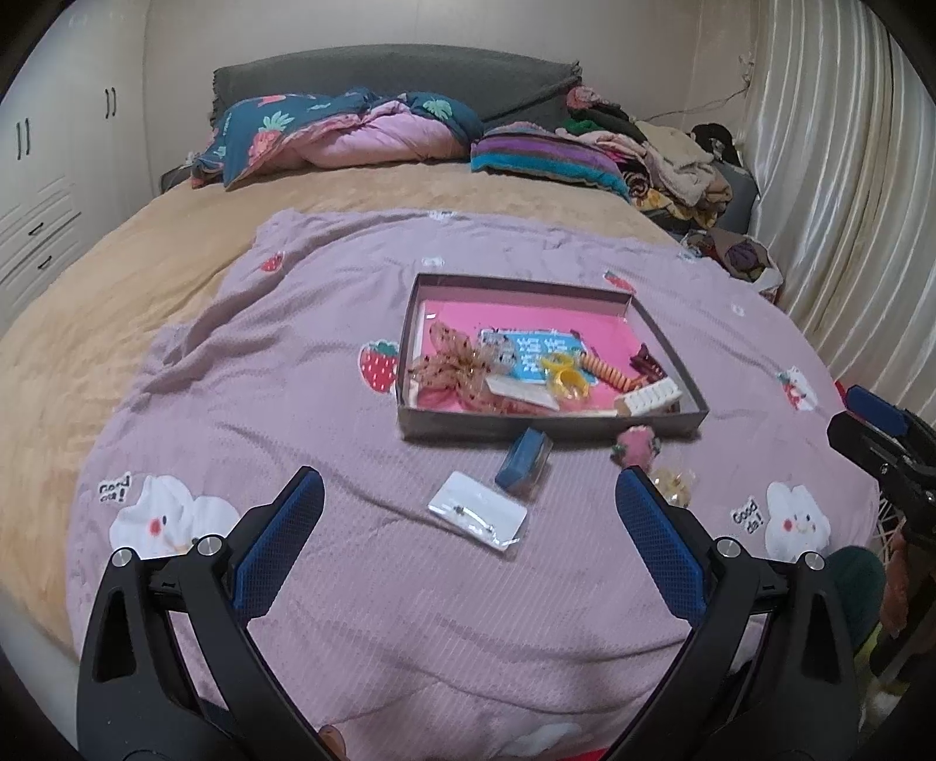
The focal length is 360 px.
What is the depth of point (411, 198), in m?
0.815
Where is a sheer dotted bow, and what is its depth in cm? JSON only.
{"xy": [451, 366], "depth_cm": 33.4}
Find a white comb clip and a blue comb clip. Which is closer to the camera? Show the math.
White comb clip: at (648, 400), depth ~ 30.8 cm
Blue comb clip: at (524, 457), depth ~ 26.0 cm
Depths: 26.0 < 30.8
Answer: blue comb clip
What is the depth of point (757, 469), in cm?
29.3
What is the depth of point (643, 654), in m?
0.177
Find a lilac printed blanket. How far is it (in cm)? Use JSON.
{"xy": [264, 381], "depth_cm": 32.5}
